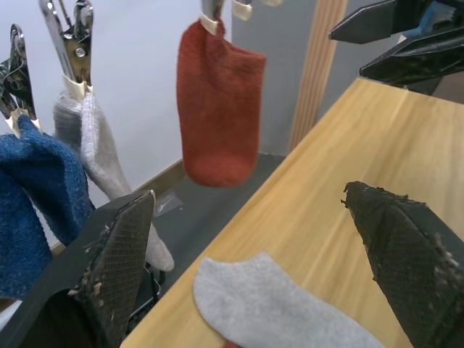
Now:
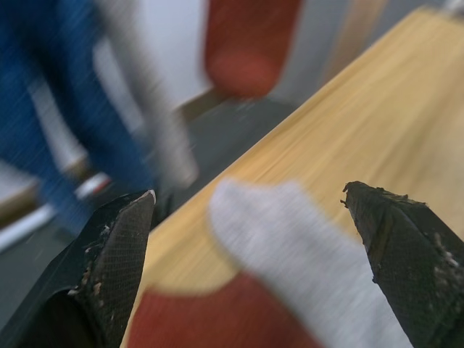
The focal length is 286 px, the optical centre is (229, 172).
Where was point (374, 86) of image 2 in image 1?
[326, 155]
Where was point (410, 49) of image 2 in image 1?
[353, 117]
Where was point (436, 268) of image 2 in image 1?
on the gripper
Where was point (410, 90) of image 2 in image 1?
[357, 154]
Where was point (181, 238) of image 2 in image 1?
[172, 320]
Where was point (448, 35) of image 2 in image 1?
[383, 100]
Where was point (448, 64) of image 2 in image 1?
[386, 126]
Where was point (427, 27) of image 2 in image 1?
[365, 96]
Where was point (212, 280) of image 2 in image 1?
out of view
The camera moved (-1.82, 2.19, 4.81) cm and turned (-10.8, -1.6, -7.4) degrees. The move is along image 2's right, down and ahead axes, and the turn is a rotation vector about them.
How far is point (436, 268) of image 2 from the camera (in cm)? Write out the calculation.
Match in image 1: it moves with the camera, so can't triangulate
Depth ≈ 6.1 cm
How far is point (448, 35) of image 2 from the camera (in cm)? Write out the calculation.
Match in image 1: (383, 100)
Lens distortion: too large to triangulate
Depth ≈ 41.2 cm
